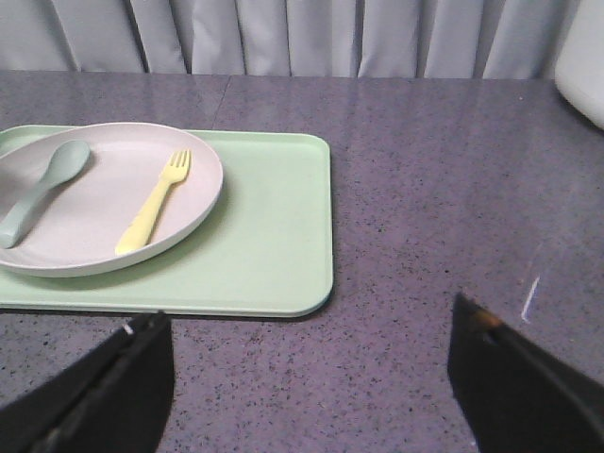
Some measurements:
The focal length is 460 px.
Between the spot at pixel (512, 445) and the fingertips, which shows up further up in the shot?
the fingertips
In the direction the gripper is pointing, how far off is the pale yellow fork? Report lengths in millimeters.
about 267 millimetres
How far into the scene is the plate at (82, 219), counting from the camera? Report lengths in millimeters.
about 427 millimetres
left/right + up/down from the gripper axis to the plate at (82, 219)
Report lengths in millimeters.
left: 203 millimetres, then down: 82 millimetres
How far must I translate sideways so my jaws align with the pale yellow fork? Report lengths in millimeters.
left: 145 millimetres
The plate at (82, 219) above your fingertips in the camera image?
yes
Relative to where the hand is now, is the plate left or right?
left
